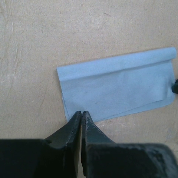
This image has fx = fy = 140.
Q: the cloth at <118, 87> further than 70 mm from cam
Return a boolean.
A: true
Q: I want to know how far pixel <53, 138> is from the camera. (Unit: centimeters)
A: 8.0 cm from the camera.
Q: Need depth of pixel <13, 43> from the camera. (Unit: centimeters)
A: About 13.8 cm.
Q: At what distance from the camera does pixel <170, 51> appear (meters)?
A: Roughly 0.169 m from the viewpoint.
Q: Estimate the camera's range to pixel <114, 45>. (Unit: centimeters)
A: That's 16.0 cm.
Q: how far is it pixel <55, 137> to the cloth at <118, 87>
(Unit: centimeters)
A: About 9.9 cm, straight-line.
